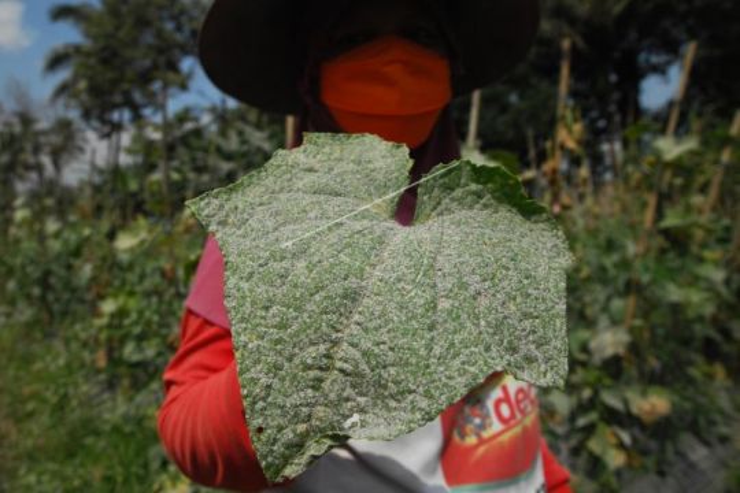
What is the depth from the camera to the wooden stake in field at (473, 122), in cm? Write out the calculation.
Edge pixels: (475, 90), (470, 149)
Real span across the view ≈ 18.5 cm
Span in pixels = √((475 - 470)² + (149 - 90)²) = 59 px
Focal length ≈ 640 px
Distance from the camera = focal length · real span / span in pixels = 640 · 18.5 / 59 = 200.7 cm
